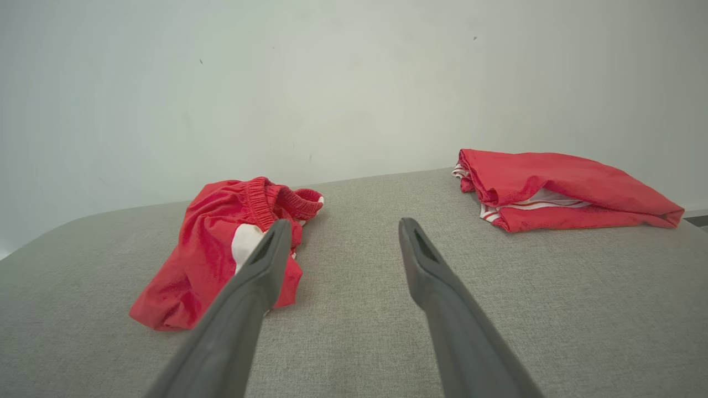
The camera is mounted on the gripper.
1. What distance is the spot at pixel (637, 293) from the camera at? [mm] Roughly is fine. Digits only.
207
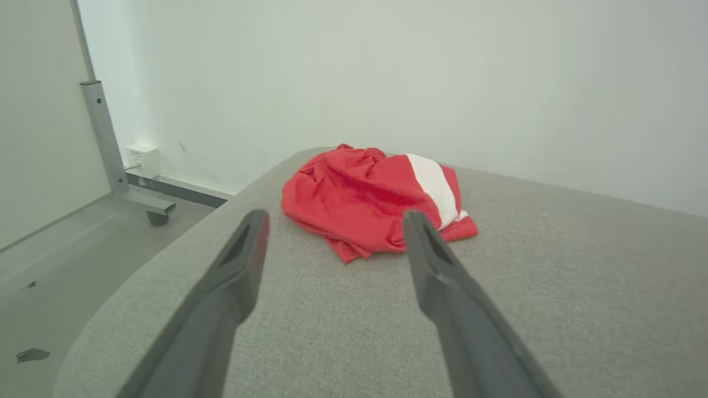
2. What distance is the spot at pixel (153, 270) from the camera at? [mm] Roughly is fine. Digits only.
296
